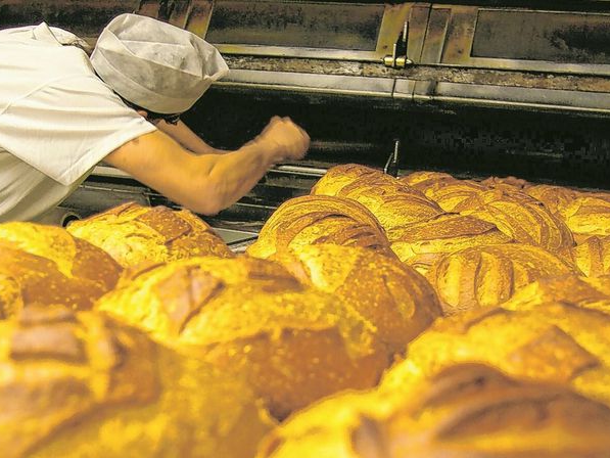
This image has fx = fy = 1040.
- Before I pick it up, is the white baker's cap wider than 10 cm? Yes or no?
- yes
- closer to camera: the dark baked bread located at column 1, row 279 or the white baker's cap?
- Pretty sure it's the dark baked bread.
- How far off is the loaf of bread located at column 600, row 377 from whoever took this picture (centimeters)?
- Roughly 94.1 cm.
